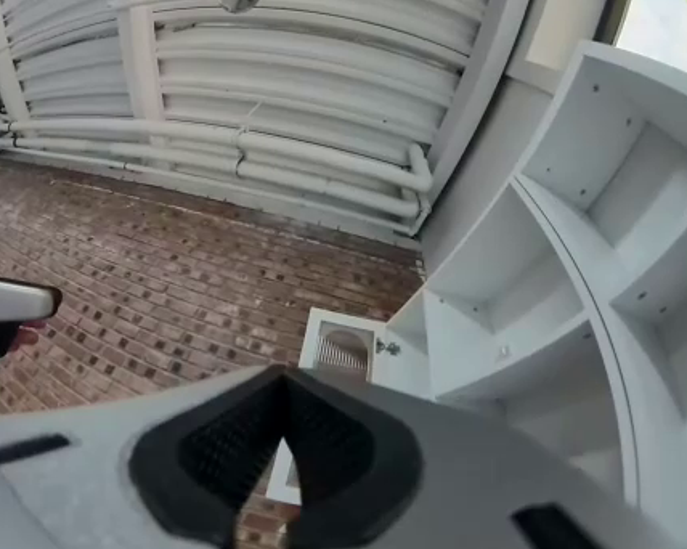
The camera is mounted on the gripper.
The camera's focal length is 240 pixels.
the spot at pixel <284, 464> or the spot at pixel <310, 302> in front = The spot at pixel <284, 464>
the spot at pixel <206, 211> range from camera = 121.4 cm
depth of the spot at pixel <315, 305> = 108.4 cm
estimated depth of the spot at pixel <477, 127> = 112.3 cm
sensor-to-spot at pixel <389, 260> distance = 139.5 cm
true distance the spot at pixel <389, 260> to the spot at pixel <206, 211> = 109.6 cm
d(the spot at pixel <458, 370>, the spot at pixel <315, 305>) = 64.2 cm
